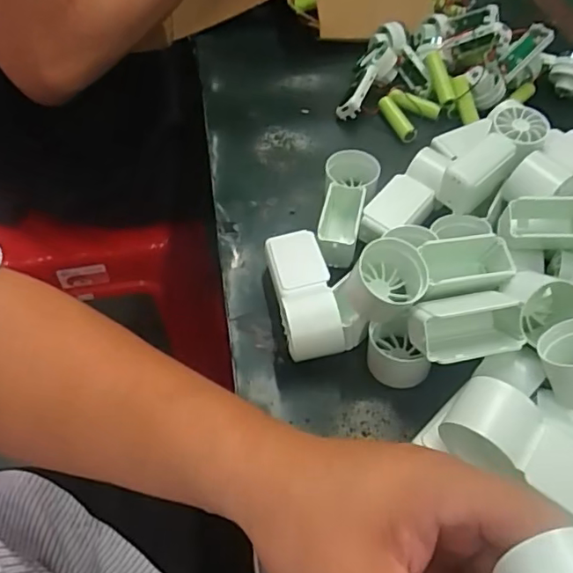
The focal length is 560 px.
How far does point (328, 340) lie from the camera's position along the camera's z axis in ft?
1.080

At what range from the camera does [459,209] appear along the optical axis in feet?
1.258

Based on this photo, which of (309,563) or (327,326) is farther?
(327,326)

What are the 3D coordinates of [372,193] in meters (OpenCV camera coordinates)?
(0.062, -0.067, 0.399)

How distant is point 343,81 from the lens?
1.733 feet

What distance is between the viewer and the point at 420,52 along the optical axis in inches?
20.32

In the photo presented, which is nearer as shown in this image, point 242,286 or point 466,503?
point 466,503

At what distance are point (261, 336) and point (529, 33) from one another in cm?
36.9

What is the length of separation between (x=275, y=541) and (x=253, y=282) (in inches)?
7.94

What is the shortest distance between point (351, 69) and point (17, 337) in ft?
1.281

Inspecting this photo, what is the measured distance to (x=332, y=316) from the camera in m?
0.328

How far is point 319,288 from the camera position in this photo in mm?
341

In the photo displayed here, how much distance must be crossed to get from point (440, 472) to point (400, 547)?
0.098 ft

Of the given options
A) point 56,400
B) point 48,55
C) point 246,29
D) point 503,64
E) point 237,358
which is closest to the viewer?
point 56,400

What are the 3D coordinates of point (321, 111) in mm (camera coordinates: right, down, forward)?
(32, -157, 498)

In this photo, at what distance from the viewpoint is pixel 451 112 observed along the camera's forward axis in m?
0.490

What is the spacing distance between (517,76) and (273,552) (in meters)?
0.466

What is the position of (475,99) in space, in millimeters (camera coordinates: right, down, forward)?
(168, -165, 486)

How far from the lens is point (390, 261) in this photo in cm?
33.3

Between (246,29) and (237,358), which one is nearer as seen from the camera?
(237,358)

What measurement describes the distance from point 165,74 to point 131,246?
265 mm

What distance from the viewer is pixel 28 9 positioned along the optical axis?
1.246 ft

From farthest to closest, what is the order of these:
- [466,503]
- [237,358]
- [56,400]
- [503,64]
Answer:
[503,64] → [237,358] → [56,400] → [466,503]
